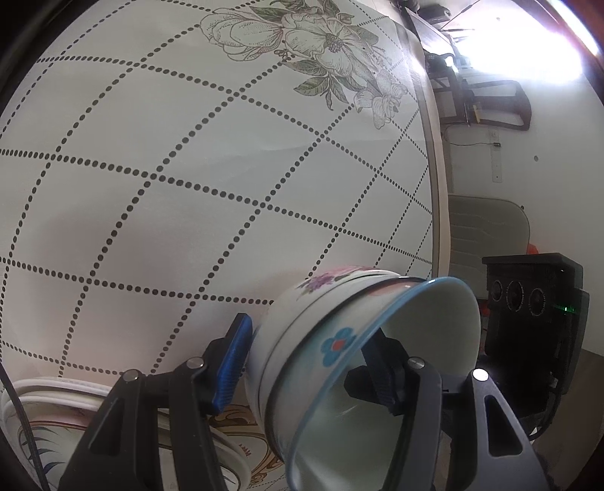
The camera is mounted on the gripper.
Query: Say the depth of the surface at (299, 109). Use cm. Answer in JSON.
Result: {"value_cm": 12.3}
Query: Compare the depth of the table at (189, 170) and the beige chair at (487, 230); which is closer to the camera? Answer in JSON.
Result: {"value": "table"}
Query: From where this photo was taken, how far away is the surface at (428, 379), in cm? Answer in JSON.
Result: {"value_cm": 6.3}
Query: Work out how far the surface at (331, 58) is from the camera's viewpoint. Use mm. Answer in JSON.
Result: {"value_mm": 124}
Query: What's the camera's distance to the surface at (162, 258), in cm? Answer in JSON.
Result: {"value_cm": 10.0}
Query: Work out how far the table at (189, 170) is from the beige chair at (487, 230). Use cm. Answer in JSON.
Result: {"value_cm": 85.3}
